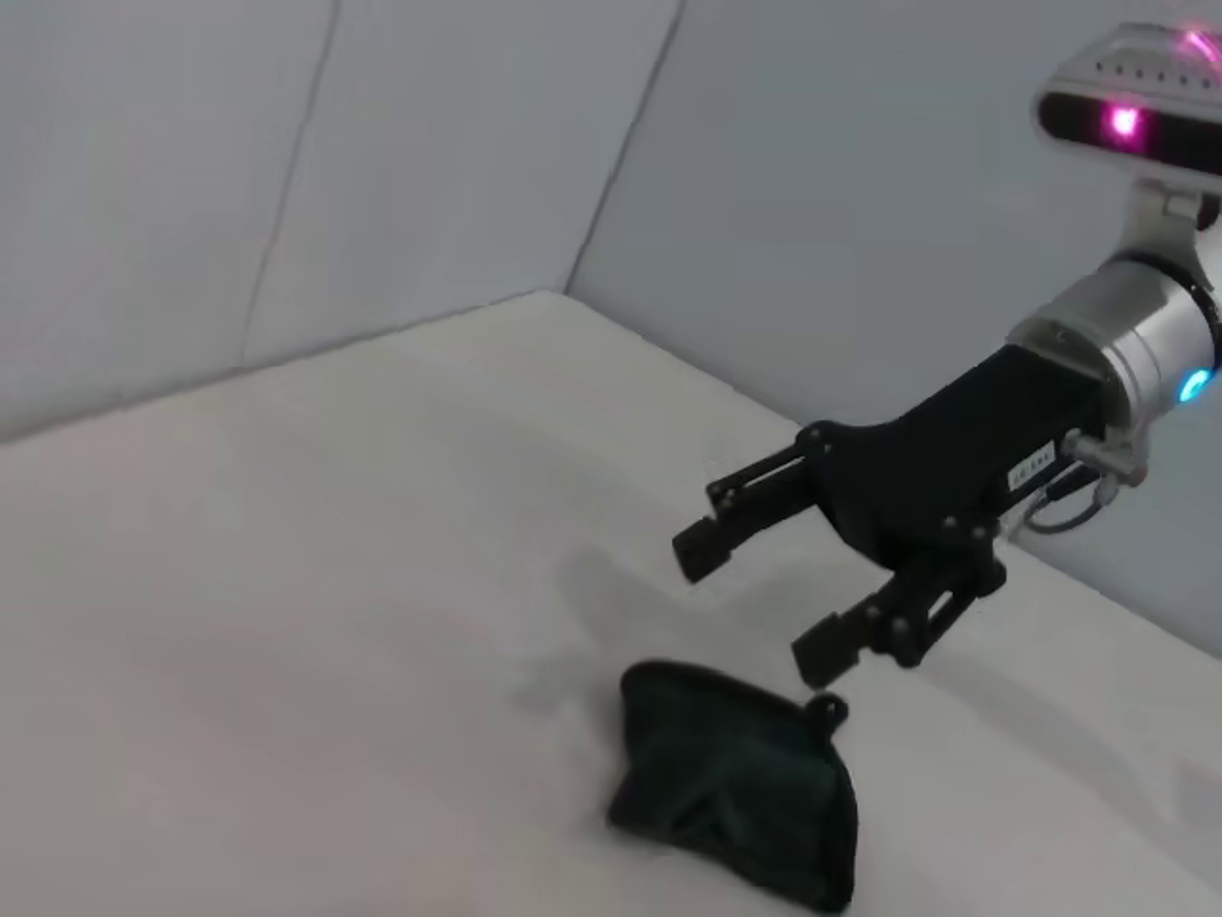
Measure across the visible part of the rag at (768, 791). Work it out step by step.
Physical size ≈ 9.4 cm
Endpoints: (626, 761), (856, 810)
Size in pixels = √((856 - 626)² + (810 - 761)²) = 235 px
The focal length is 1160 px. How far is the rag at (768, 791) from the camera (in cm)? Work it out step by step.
Depth = focal length × physical size / size in pixels = 1160 × 9.4 / 235 = 46.4 cm
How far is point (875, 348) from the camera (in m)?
0.826
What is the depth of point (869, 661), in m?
0.616
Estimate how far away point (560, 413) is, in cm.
72.5
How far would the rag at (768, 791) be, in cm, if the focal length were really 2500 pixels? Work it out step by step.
Depth = focal length × physical size / size in pixels = 2500 × 9.4 / 235 = 100.0 cm
